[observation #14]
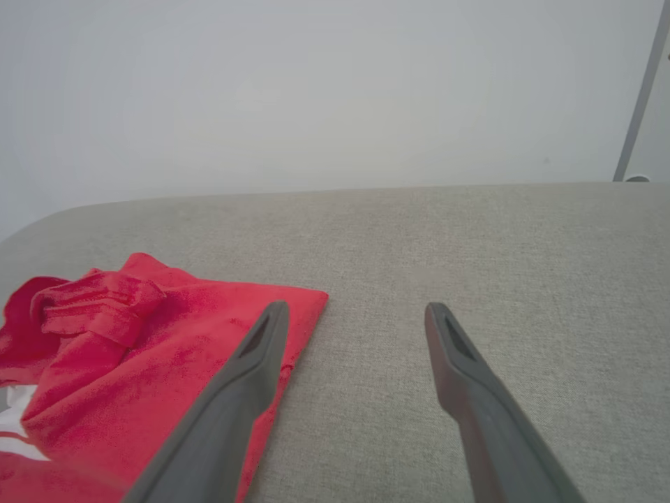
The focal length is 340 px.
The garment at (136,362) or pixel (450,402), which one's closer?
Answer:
pixel (450,402)
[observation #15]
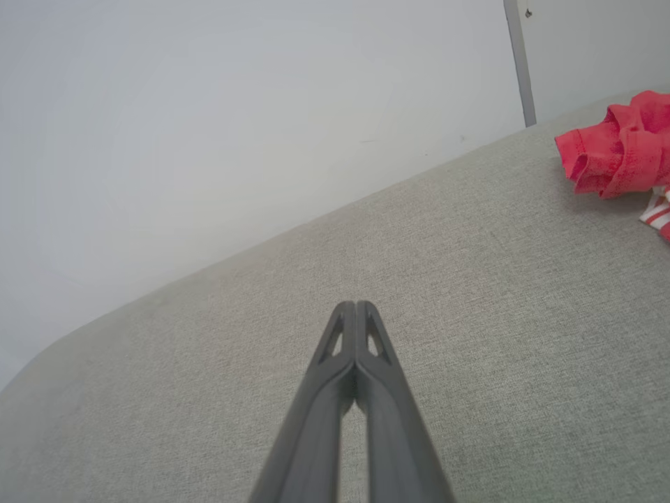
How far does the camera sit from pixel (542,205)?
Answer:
25.4 centimeters
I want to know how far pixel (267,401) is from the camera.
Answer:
23.2 centimeters
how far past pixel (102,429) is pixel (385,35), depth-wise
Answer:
20.9 centimeters
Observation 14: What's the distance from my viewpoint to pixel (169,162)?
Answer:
71.6 centimeters
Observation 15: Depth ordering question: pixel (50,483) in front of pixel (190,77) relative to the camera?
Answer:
yes
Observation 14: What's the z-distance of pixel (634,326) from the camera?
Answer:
20.1 centimeters
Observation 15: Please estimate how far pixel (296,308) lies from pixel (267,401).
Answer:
8.0 centimeters
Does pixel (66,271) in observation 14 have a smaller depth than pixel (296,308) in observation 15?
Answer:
no
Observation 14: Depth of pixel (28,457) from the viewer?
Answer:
21.7 centimeters
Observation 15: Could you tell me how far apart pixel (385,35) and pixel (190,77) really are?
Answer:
29.7 centimeters
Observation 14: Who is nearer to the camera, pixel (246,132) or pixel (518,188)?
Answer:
pixel (518,188)
